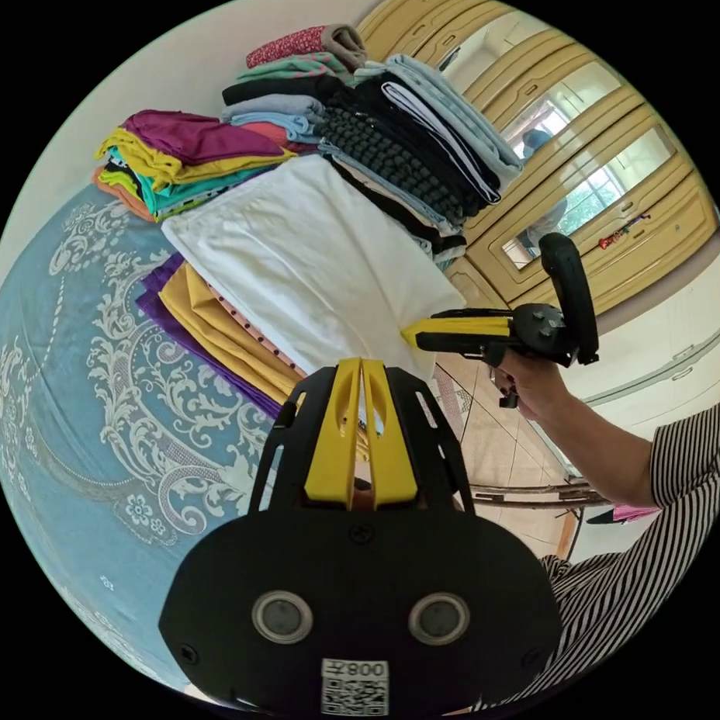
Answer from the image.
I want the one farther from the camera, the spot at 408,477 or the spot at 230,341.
The spot at 230,341 is farther.

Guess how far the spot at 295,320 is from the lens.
Close to 272 millimetres.

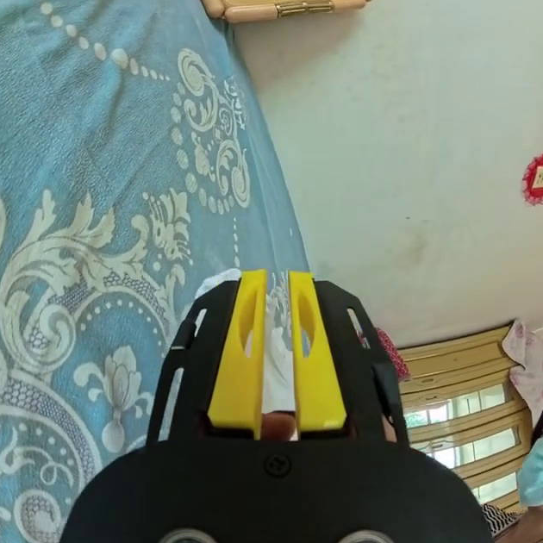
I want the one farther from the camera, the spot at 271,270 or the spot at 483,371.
The spot at 483,371 is farther.

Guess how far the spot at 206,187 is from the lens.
Close to 338 millimetres.

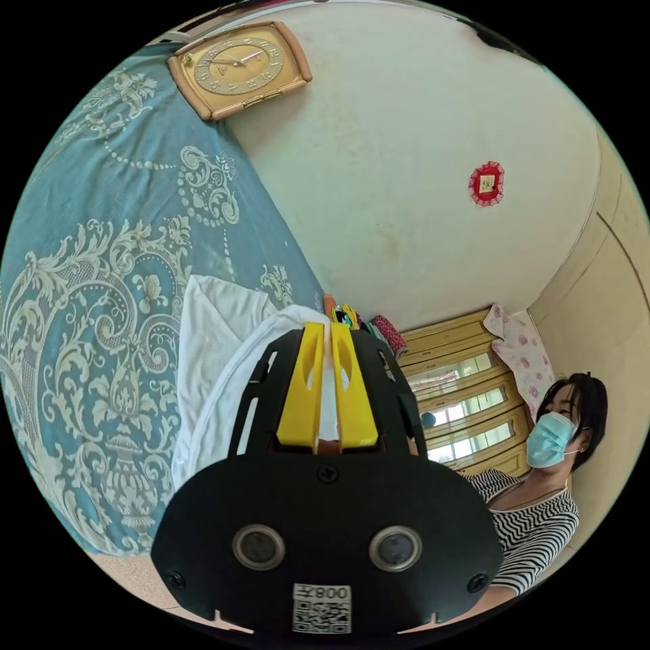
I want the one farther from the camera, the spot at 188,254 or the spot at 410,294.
The spot at 410,294 is farther.

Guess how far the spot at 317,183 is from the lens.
Close to 857 millimetres.

